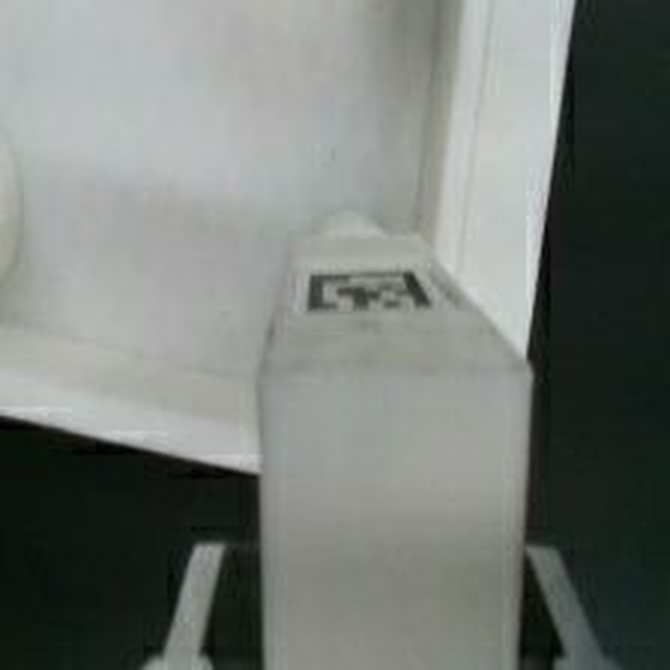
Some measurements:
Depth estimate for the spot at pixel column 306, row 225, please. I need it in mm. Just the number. 147
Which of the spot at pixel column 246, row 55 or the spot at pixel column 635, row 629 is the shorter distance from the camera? spot at pixel column 246, row 55
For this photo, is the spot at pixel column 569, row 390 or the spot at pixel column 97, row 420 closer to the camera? spot at pixel column 97, row 420
